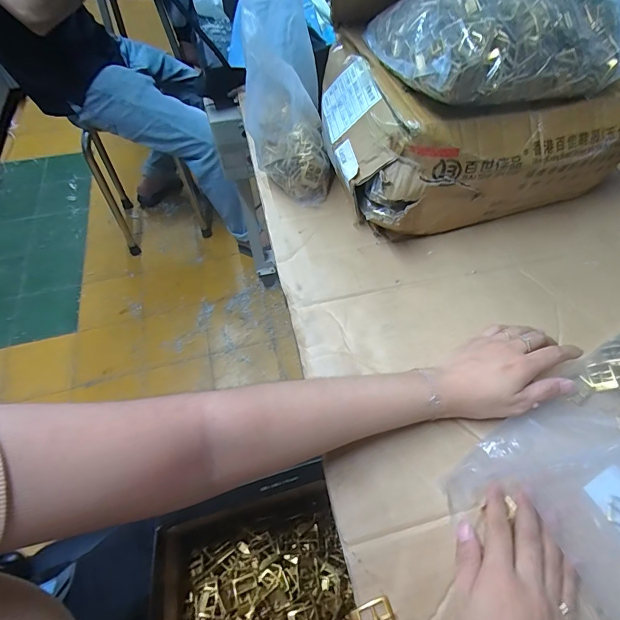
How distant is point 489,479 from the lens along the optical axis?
346mm

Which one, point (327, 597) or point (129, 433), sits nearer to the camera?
point (129, 433)

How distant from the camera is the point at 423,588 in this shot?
12.26 inches

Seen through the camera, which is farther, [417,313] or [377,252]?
[377,252]

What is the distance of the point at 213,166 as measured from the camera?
1.120 metres

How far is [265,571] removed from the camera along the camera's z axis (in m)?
0.423

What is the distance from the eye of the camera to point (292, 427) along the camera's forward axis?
29.7 centimetres

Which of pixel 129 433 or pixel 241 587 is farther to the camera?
pixel 241 587

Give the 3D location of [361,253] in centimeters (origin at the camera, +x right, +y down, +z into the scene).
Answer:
(6.6, -7.3, 50.1)

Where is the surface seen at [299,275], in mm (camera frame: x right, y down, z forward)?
(-12, -44, 488)

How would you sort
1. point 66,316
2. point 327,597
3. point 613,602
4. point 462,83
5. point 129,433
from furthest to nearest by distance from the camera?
1. point 66,316
2. point 327,597
3. point 462,83
4. point 613,602
5. point 129,433

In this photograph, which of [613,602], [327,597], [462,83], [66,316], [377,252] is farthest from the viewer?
[66,316]

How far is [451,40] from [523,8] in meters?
0.092

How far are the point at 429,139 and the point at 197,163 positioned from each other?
868mm

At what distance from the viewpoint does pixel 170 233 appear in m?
1.545

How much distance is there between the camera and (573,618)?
28.1 centimetres

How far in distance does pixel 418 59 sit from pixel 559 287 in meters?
0.307

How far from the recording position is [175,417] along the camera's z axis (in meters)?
0.268

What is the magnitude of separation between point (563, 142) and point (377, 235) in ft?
0.785

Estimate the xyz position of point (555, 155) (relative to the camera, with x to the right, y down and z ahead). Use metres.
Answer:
(0.285, -0.180, 0.433)

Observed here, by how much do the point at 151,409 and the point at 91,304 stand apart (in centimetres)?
128.1

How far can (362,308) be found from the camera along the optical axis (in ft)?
1.489

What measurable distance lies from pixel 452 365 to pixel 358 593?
8.12 inches
